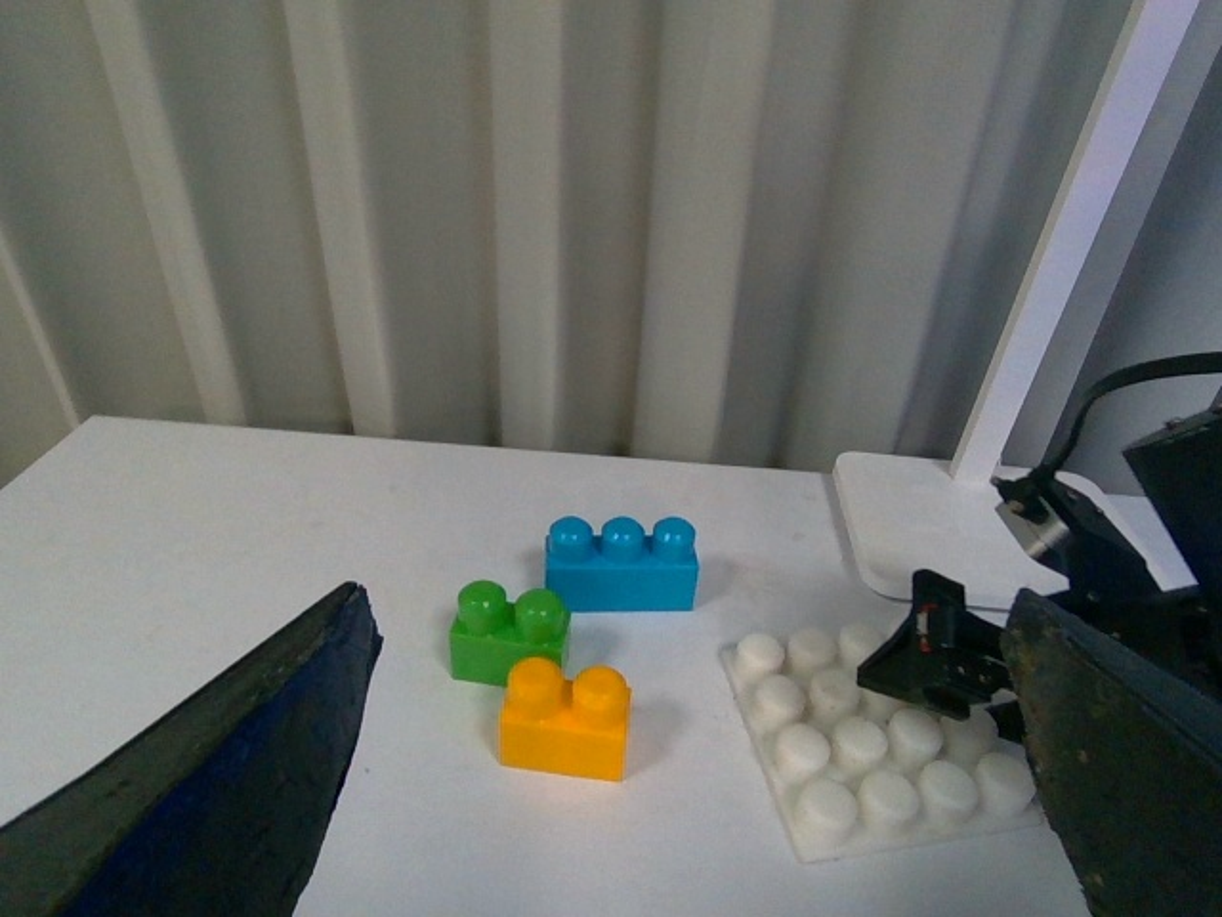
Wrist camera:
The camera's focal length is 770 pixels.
Assess: is the yellow block at pixel 562,726 narrow enough for a finger spread of 120 mm?
(1) Yes
(2) No
(1) Yes

On screen, relative to the blue brick at pixel 621,568, is the yellow block at pixel 562,726 up or down?
(1) up
(2) down
(2) down

